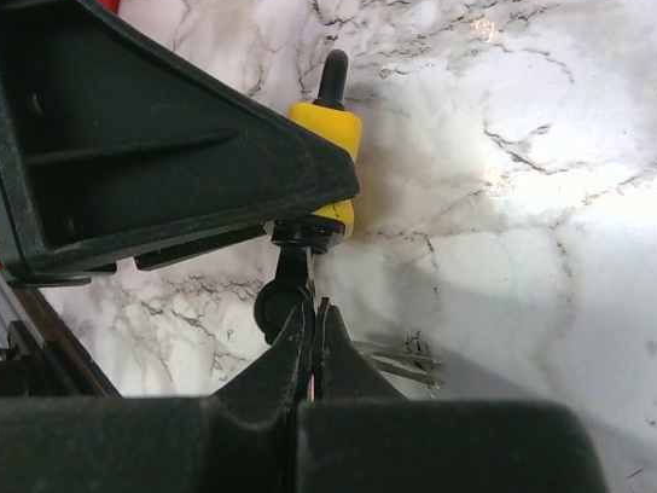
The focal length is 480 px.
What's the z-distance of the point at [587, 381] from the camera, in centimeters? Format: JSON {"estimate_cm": 12.0}
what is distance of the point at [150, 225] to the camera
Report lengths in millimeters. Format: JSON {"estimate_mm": 120}
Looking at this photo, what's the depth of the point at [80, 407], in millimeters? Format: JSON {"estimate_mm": 34}
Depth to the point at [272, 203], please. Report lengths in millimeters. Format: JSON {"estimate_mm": 126}
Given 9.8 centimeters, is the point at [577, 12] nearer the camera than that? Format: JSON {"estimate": false}
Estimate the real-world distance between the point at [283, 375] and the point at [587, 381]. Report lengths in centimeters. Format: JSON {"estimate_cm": 8.2}
